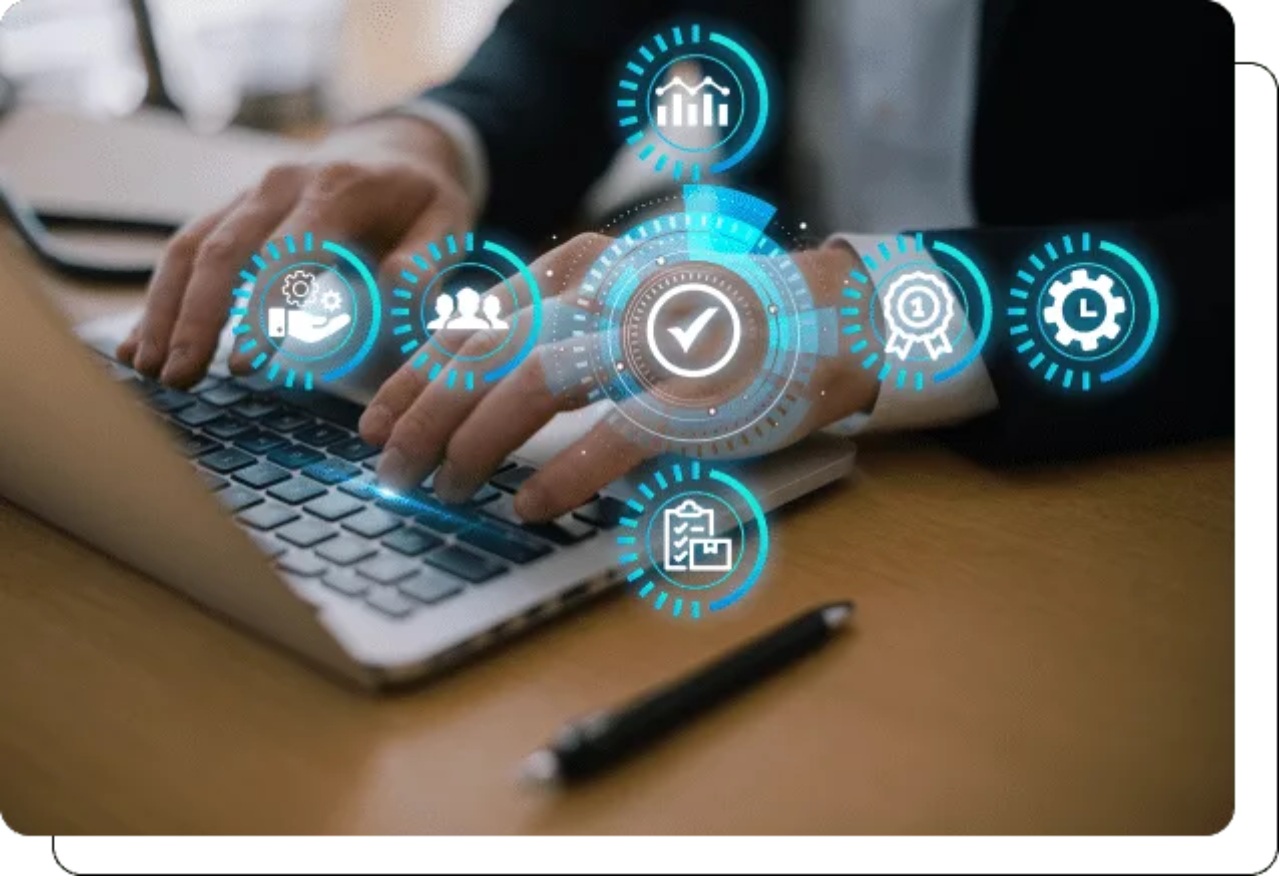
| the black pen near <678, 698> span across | 1.2cm |
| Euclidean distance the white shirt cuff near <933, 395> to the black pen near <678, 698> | 22.2cm |
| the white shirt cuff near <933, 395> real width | 8.7cm |
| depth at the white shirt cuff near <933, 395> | 67.9cm |
